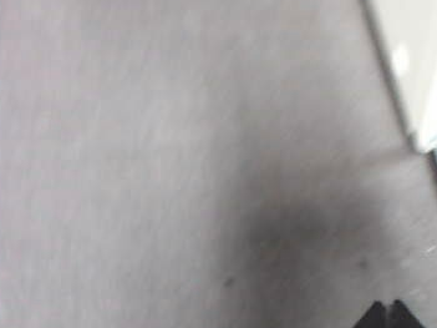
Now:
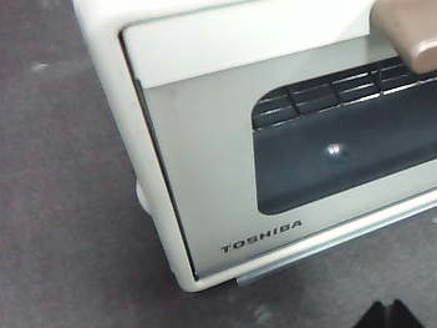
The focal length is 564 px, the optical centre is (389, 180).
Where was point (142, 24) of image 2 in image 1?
out of view
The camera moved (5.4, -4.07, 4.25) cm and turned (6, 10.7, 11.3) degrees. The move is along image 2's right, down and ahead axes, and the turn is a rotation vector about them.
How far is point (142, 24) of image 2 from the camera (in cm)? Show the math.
Match in image 1: out of view, so can't triangulate
Depth by eye ≈ 14.7 cm
